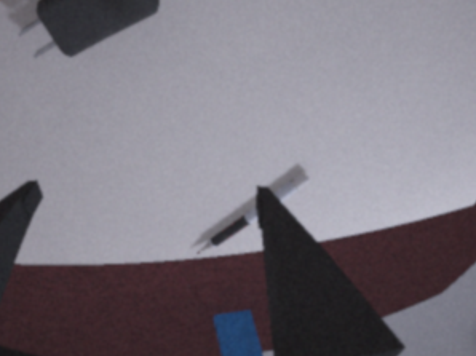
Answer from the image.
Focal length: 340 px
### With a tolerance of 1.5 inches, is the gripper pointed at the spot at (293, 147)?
No.

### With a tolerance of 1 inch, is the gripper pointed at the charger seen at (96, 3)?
No.

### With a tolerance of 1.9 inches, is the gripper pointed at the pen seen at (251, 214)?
No.

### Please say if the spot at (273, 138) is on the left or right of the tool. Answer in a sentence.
To center on the spot at (273, 138), the arm must translate right.

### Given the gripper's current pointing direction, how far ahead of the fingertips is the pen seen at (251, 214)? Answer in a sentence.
Measured along the approach axis, the fingertips are short of the pen seen at (251, 214) by 7.8 centimetres.

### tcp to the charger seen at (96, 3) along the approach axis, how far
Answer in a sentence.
To be level with the charger seen at (96, 3), the gripper must still advance 2.4 centimetres.

